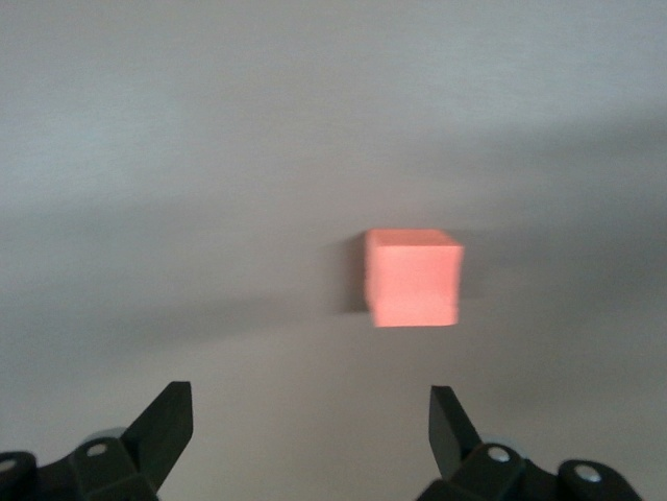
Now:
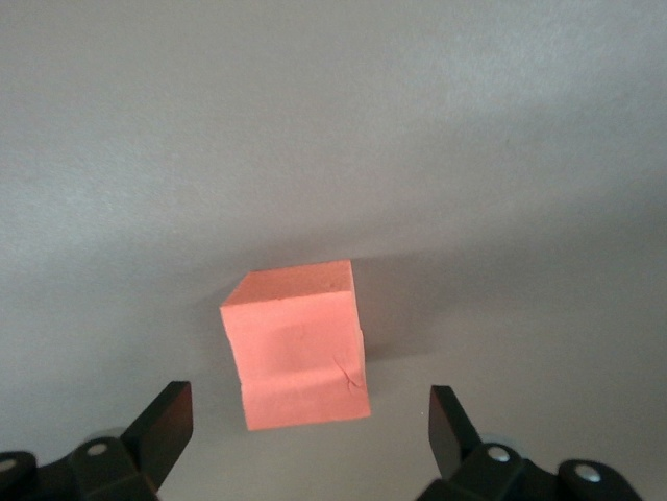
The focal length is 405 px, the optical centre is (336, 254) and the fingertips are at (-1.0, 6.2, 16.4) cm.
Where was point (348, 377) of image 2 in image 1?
[447, 300]
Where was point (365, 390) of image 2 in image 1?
[455, 309]
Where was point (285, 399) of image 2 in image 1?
[405, 309]
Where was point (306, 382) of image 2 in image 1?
[421, 300]
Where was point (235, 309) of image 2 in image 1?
[383, 249]
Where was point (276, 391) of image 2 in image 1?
[401, 304]
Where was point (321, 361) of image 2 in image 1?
[433, 288]
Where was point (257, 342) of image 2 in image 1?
[395, 271]
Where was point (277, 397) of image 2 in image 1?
[401, 307]
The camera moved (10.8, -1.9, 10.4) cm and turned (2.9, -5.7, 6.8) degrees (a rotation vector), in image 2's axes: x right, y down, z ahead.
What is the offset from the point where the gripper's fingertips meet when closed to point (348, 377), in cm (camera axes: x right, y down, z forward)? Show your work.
Same point in image 1: (447, 300)
Lens distortion: small
With the camera's turn undone = (447, 300) rotated by (-2.9, 5.7, -6.8) degrees = (499, 306)
Parallax in x = 499 - 348 = 151 px
Pixels from centre = 499 - 336 = 163 px
Depth = (focal length * move right - pixels from centre * move ahead) / parallax = (405 * 10.8 - 163 * 10.4) / 151 = (4374 - 1695.2) / 151 = 2678.8 / 151 = 17.7 cm
Right of the camera = (x - centre x) * depth / focal length = (348 - 336) * 17.7 / 405 = 0.5 cm
Down from the camera = (y - centre y) * depth / focal length = (377 - 254) * 17.7 / 405 = 5.4 cm
From the fingertips = (right, down, depth) - fingertips = (0.5, 5.4, 17.7) - (-1.0, 6.2, 16.4) = (1.5, -0.8, 1.3) cm
Between the fingers? maybe
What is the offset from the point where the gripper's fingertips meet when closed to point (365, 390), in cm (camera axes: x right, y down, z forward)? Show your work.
Same point in image 1: (455, 309)
Lens distortion: small
With the camera's turn undone = (455, 309) rotated by (-2.9, 5.7, -6.8) degrees = (509, 315)
Parallax in x = 509 - 365 = 144 px
Pixels from centre = 509 - 336 = 173 px
Depth = (focal length * move right - pixels from centre * move ahead) / parallax = (405 * 10.8 - 173 * 10.4) / 144 = (4374 - 1799.2) / 144 = 2574.8 / 144 = 17.9 cm
Right of the camera = (x - centre x) * depth / focal length = (365 - 336) * 17.9 / 405 = 1.3 cm
Down from the camera = (y - centre y) * depth / focal length = (390 - 254) * 17.9 / 405 = 6.0 cm
From the fingertips = (right, down, depth) - fingertips = (1.3, 6.0, 17.9) - (-1.0, 6.2, 16.4) = (2.3, -0.2, 1.5) cm
Between the fingers? maybe
